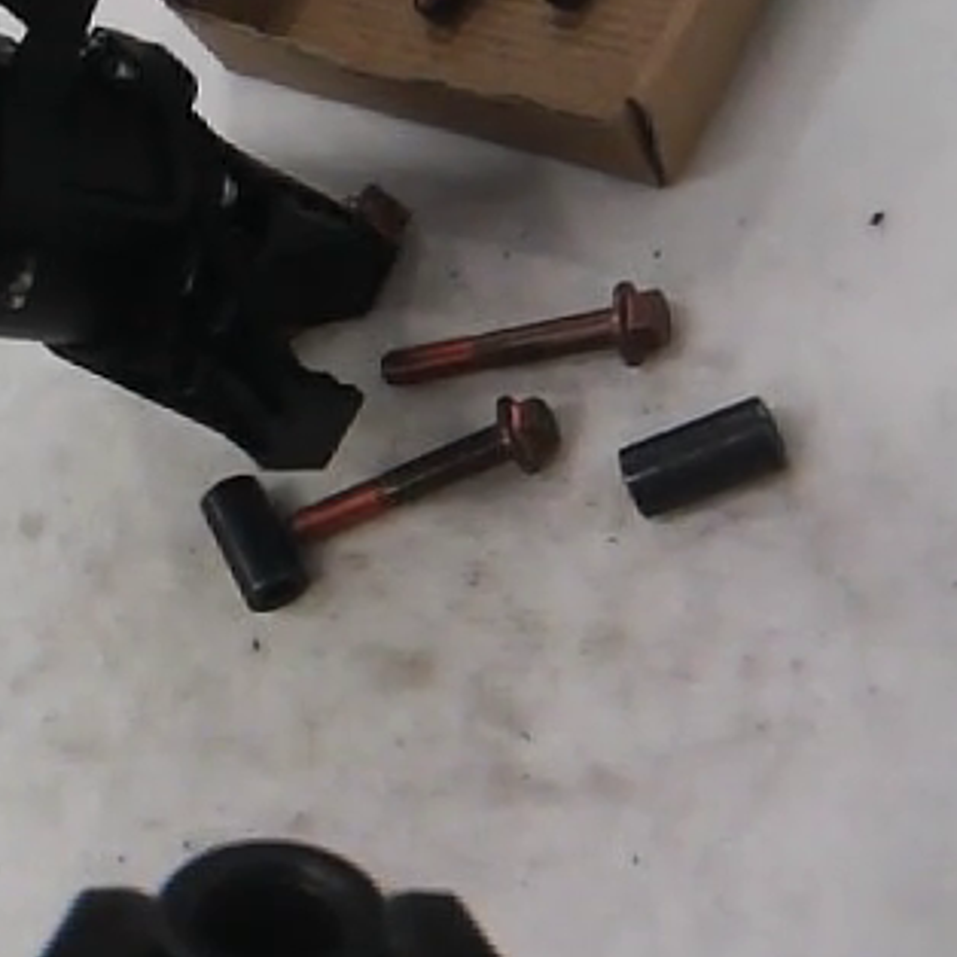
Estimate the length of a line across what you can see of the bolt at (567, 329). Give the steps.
Actual size: about 6.0 cm
Edge pixels: (435, 342), (671, 320)
Apparent size = sqrt((671 - 435)^2 + (342 - 320)^2) = 237 px
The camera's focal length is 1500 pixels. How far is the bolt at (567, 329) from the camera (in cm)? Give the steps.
Distance from the camera = focal length * actual size / apparent size = 1500 * 6.0 / 237 = 38.0 cm
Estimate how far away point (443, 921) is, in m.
0.110
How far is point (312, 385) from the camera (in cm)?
33.4
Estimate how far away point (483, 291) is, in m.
0.393
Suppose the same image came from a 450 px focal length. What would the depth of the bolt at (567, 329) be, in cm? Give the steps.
Distance from the camera = focal length * actual size / apparent size = 450 * 6.0 / 237 = 11.4 cm
